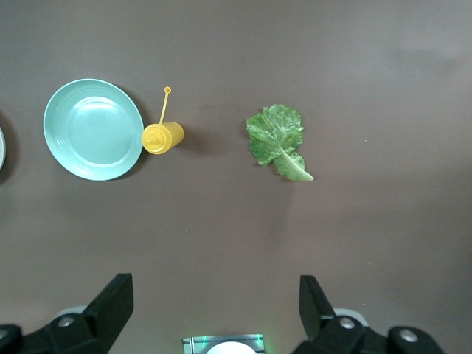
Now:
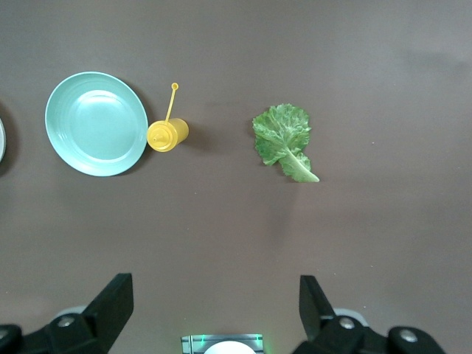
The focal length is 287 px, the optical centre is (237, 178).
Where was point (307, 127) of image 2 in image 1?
[300, 127]
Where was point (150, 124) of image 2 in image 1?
[145, 127]
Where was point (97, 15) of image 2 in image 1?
[92, 23]
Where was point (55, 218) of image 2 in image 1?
[55, 223]
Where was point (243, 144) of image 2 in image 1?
[238, 145]
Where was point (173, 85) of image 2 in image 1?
[166, 88]
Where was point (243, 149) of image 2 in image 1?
[238, 150]
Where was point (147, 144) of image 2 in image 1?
[143, 147]
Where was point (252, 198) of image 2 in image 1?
[248, 199]
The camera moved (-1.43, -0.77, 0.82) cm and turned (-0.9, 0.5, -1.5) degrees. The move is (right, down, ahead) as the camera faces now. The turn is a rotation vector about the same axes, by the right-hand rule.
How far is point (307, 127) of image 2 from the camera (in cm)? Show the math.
Same point in image 1: (300, 127)
Lens distortion: small
Corrected for the turn = (300, 127) rotated by (0.9, -0.5, 1.5) degrees = (299, 124)
Disparity in x = 299 - 307 = -8 px, too small to triangulate
Depth ≈ 56.4 cm
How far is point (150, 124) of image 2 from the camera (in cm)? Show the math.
Same point in image 1: (145, 127)
Lens distortion: small
Corrected for the turn = (145, 127) rotated by (0.9, -0.5, 1.5) degrees = (143, 120)
Disparity in x = 143 - 150 = -7 px, too small to triangulate
Depth ≈ 57.1 cm
